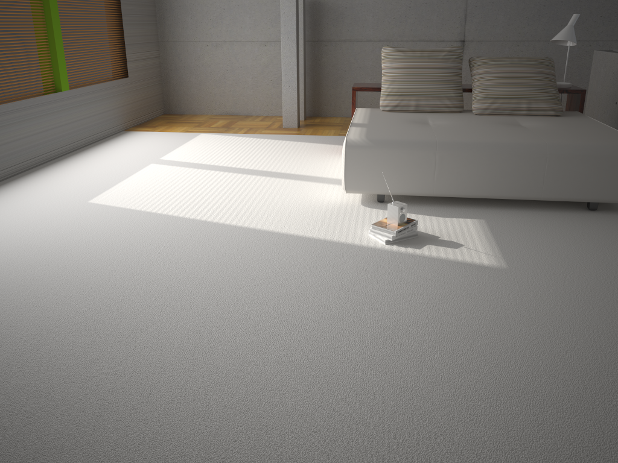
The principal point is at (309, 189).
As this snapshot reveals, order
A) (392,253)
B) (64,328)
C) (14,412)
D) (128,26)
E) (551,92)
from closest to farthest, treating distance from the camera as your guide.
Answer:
1. (14,412)
2. (64,328)
3. (392,253)
4. (551,92)
5. (128,26)

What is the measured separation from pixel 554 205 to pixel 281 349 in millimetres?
2735

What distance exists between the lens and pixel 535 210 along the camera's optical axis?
3.98 metres

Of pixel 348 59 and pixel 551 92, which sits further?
pixel 348 59

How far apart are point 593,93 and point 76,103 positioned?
19.6 feet

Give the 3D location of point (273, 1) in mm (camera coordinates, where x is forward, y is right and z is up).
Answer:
(7591, -502, 2669)

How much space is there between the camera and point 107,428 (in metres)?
1.86

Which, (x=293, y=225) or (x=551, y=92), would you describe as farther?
(x=551, y=92)

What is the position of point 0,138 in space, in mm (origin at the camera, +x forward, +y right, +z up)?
(4771, -2755, 447)

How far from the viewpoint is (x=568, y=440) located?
179 centimetres

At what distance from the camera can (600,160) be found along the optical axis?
12.3ft

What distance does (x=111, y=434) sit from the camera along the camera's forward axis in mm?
1833

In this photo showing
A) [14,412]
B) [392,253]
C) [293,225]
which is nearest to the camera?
[14,412]

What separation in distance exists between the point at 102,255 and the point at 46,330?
0.84 m

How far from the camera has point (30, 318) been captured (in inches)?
101

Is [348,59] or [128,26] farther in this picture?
[348,59]

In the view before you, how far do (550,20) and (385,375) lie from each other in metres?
6.56

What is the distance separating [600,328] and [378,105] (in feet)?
18.7

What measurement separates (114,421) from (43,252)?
1.74 meters

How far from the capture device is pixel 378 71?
768 cm

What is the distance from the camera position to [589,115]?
6.46 m

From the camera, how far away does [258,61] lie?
310 inches

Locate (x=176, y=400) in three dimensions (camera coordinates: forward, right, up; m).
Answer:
(2.00, -0.50, -0.79)
